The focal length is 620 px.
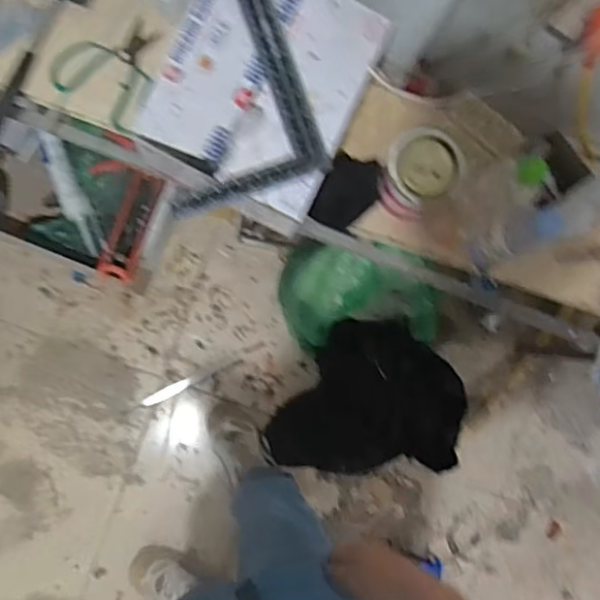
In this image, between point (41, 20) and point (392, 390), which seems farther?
point (392, 390)

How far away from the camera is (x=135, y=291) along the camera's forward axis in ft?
4.463

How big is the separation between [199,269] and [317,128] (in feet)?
2.350

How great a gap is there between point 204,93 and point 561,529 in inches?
50.14

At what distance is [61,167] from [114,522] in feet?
2.576

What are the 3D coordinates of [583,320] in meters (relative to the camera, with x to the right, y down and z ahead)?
(0.438, 0.032, 0.960)

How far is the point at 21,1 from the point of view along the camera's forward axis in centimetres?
83.3

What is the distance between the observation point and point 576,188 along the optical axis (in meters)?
0.831

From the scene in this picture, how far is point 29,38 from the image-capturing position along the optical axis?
0.850 m

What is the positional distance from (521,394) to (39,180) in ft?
3.977

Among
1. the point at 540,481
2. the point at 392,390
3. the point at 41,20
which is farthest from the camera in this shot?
the point at 540,481

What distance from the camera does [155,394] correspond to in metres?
1.384

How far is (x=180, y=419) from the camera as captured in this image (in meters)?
1.394

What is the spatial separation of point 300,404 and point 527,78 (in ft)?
2.671

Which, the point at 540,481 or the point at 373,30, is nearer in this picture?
the point at 373,30

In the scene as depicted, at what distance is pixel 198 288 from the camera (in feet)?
4.588

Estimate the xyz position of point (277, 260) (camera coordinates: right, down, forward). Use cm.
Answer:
(-5.0, -8.9, 138.5)

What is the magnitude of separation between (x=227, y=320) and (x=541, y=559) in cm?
90.6

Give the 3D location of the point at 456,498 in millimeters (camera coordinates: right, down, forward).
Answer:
(358, 456, 1419)

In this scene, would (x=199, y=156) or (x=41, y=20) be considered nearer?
(x=199, y=156)

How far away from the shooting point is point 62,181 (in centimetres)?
130.9

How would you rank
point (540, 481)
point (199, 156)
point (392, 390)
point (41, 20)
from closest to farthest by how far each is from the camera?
point (199, 156)
point (41, 20)
point (392, 390)
point (540, 481)

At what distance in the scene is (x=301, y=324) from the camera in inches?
51.38
